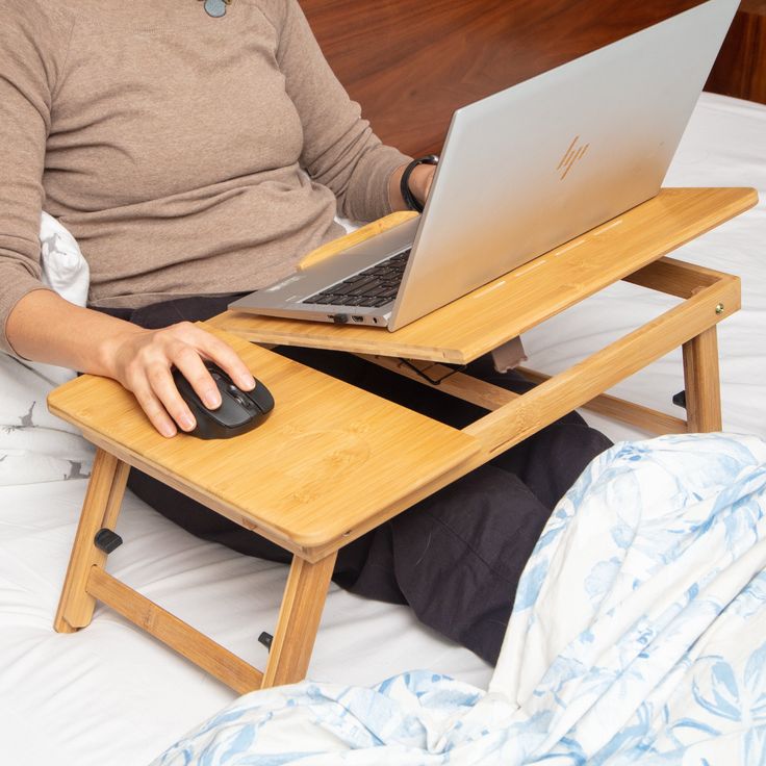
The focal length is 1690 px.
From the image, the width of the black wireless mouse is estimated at 0.06 m.
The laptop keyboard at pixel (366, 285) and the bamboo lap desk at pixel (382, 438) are 0.21 m apart.
